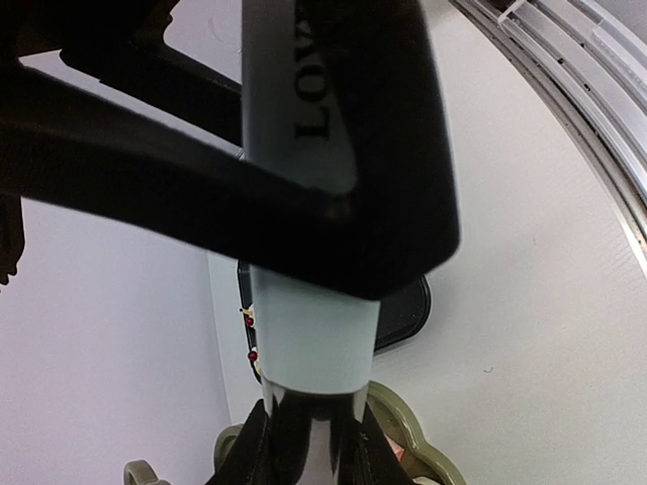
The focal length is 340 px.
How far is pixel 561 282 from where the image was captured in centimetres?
23.1

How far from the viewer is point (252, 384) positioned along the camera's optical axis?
573 mm

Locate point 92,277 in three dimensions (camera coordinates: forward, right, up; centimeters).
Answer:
(61.7, -46.7, -8.5)

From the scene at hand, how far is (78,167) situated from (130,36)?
5.4 centimetres

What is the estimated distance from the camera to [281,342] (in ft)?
0.186

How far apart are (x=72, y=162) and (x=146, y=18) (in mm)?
54

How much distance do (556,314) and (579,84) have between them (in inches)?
7.85

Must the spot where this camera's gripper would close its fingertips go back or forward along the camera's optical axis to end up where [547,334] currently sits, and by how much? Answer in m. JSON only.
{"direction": "forward", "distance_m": 0.139}

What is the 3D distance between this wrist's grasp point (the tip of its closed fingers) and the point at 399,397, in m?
0.283

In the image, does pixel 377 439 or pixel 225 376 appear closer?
pixel 377 439

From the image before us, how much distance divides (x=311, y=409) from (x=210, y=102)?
71 millimetres

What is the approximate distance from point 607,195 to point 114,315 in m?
0.784

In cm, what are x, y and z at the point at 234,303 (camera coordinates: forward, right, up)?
(65.9, -15.9, -13.2)

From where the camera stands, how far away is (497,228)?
284 millimetres

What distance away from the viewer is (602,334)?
19.6cm

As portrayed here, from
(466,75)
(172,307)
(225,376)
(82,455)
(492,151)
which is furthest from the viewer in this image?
(172,307)

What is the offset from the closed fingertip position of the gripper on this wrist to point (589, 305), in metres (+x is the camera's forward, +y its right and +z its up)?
(0.115, 0.218, -0.002)

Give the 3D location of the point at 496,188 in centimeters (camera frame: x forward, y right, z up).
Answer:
(28.8, 17.0, 4.5)

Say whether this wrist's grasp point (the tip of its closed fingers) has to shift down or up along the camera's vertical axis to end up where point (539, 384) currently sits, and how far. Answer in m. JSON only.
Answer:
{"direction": "down", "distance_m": 0.071}

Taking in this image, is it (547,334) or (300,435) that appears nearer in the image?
(300,435)

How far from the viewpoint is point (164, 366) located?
623mm

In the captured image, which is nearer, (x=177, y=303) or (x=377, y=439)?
(x=377, y=439)

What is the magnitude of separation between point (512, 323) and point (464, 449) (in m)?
0.132

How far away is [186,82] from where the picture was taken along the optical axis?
7.1 cm

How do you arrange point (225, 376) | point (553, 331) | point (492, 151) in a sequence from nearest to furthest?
point (553, 331) → point (492, 151) → point (225, 376)

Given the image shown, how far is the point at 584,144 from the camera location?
223 millimetres

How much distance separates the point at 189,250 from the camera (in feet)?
2.621
